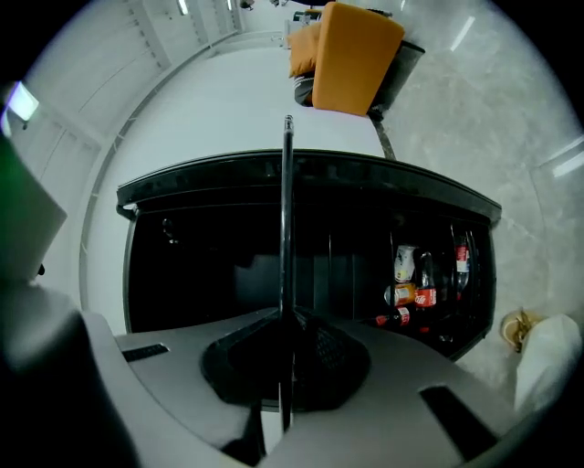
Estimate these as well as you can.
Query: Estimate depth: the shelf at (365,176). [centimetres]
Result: 16.7 centimetres
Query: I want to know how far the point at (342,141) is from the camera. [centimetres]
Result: 68.2 centimetres
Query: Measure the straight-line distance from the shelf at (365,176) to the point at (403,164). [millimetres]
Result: 63 millimetres
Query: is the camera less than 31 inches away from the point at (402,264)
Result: yes
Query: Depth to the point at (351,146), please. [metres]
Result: 0.677 metres
